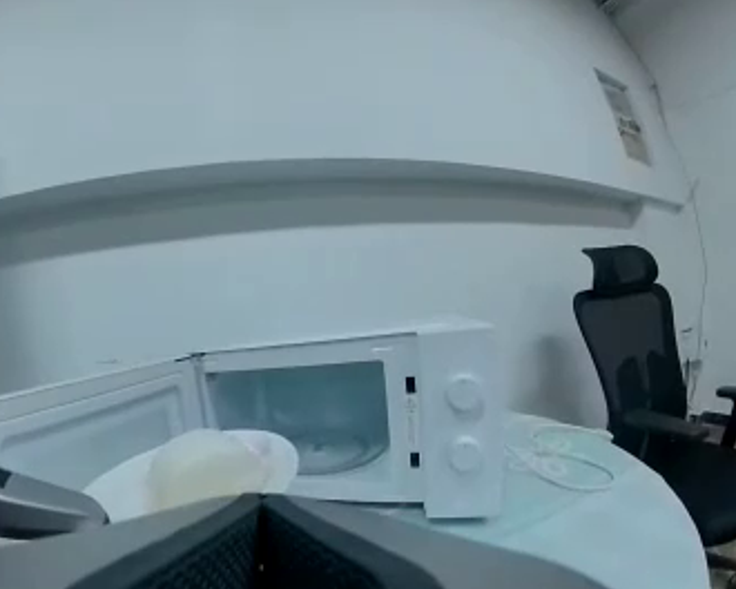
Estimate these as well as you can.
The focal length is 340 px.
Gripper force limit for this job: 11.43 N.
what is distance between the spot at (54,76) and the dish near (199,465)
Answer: 119.3cm
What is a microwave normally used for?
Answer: It is normally used for heating or cooking food.
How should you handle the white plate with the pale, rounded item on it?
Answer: Keep it level and move it slowly so the item on it doesn't slide off.
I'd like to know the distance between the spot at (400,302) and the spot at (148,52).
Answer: 113.7cm
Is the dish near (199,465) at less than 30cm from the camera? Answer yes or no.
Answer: Yes
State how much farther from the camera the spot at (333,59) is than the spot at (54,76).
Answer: 39.2cm
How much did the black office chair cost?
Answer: I can't tell from the photo.
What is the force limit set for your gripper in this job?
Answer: The gripper force limit is 11.43 N.
